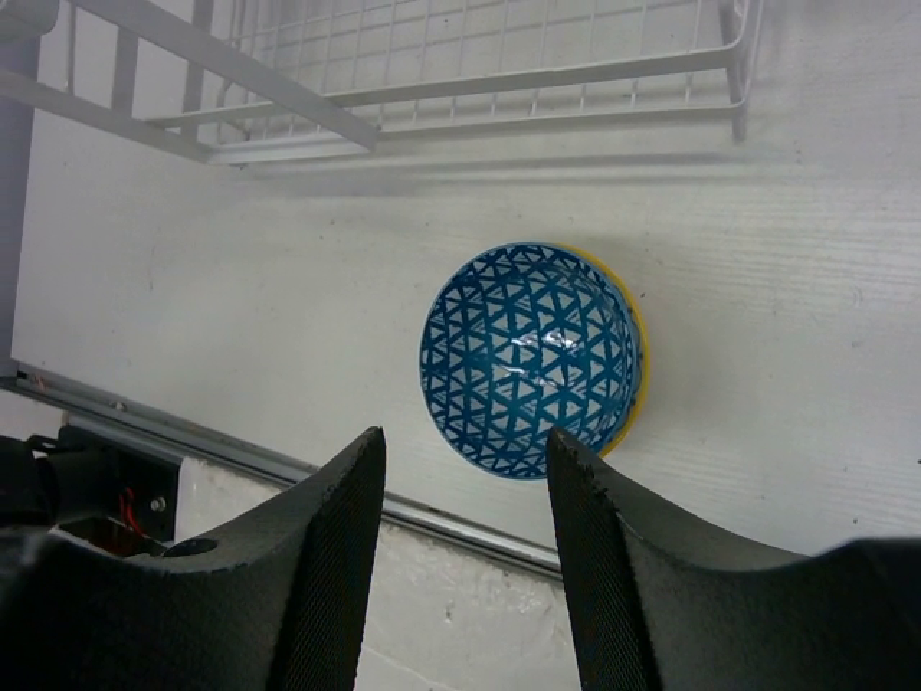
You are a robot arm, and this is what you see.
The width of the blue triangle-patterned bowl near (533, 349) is 11.8 centimetres.
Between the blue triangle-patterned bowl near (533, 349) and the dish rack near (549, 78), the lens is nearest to the dish rack.
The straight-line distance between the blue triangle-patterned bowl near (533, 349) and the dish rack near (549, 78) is 14.3 centimetres.
